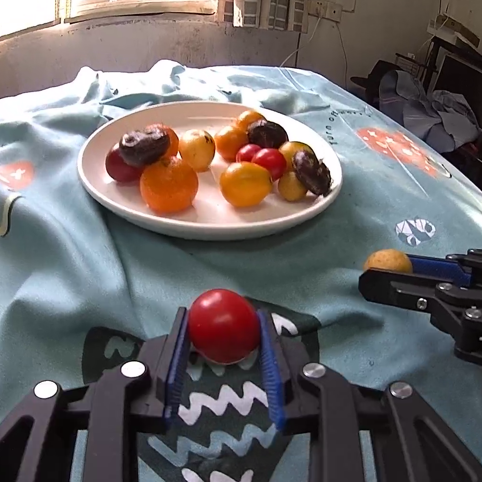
Operator: If someone said the yellow fruit seen at [197, 144] is nearer the camera than the glossy red tomato seen at [223, 324], would they be wrong or right?
Robot: wrong
Operator: If they were matching objects, which would take up fewer pixels in this wrist-camera shot, the glossy red tomato seen at [223, 324] or the yellow fruit seen at [197, 144]?
Robot: the yellow fruit
